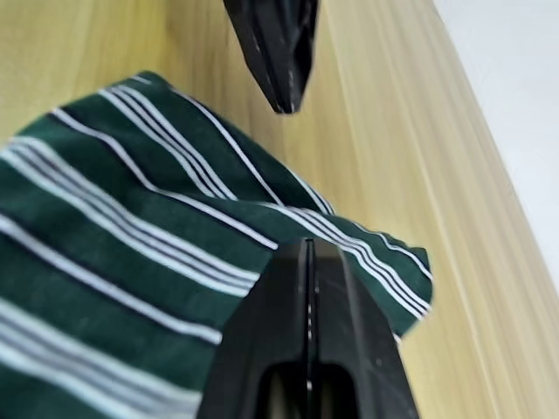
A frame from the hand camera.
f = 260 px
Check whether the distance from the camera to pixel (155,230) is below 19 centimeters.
Yes.
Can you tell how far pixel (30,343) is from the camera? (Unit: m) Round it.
Around 0.09 meters.
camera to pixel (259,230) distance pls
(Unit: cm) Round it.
Around 15 centimeters.
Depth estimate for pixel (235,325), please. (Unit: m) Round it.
Around 0.06 meters.
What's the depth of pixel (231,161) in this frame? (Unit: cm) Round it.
Around 16 centimeters.
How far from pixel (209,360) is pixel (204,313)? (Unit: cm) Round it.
Around 2 centimeters.
